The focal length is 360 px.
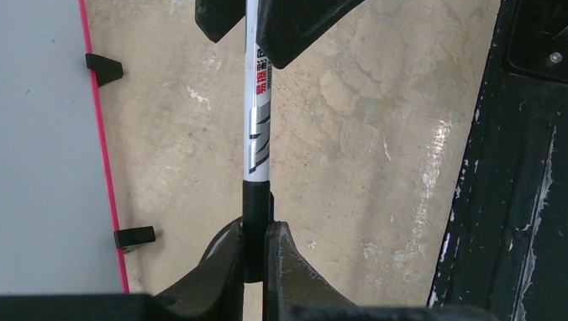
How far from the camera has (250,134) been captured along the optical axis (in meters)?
0.14

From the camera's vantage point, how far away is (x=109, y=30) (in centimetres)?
33.7

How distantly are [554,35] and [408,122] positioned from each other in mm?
142

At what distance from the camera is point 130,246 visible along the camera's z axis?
10.49 inches

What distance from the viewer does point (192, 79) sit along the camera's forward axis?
32.3 cm

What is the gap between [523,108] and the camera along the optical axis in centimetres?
30.0

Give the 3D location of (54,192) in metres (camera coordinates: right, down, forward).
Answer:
(-0.153, 0.022, 0.237)

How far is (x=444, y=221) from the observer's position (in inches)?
11.32

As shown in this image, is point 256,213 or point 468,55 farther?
point 468,55

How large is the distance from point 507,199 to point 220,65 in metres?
0.27

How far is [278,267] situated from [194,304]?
0.102 ft

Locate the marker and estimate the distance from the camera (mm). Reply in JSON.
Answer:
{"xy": [258, 115], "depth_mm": 134}

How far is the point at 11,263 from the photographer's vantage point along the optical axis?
0.20 meters

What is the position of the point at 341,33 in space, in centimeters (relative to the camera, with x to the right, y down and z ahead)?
(5.2, -11.4, 32.6)

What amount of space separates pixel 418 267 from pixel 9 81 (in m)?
0.32

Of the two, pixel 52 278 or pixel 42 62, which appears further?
pixel 42 62

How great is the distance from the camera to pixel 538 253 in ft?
0.90
